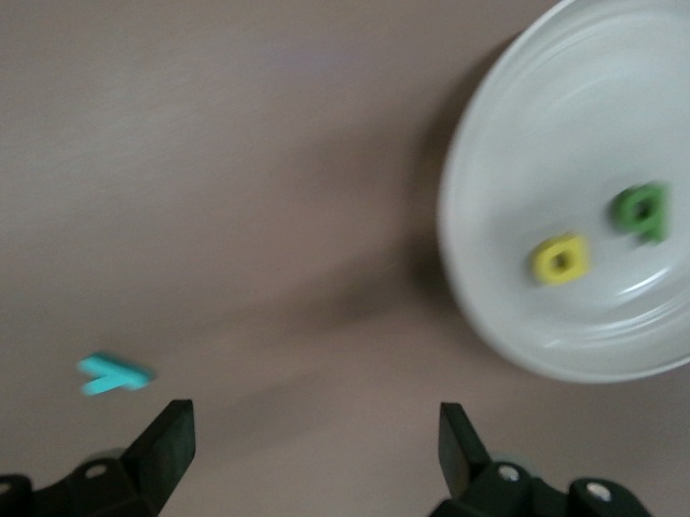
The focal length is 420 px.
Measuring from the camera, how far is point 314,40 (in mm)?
193

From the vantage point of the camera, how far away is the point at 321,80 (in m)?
0.198

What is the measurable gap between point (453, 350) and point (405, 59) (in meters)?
0.161

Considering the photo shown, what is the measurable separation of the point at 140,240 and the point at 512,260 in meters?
0.198

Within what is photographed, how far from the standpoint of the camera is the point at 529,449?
27.1cm

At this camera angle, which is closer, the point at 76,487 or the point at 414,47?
the point at 76,487

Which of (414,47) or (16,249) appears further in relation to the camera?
(16,249)

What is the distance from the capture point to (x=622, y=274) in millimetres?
231

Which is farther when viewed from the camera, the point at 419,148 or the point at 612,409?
the point at 612,409

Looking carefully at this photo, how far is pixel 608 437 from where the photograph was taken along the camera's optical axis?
0.888 ft

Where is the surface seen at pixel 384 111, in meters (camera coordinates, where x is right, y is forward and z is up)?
(0.018, 0.204, 0.073)

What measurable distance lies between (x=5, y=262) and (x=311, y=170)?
6.69 inches

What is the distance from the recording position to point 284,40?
19.3 cm

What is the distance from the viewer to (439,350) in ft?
0.808

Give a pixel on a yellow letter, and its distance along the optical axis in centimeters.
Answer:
(560, 261), 22.4 centimeters

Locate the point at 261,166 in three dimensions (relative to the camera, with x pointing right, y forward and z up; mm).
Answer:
(-43, 210, 47)

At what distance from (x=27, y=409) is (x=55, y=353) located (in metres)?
0.045

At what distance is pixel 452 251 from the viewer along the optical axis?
20.0cm
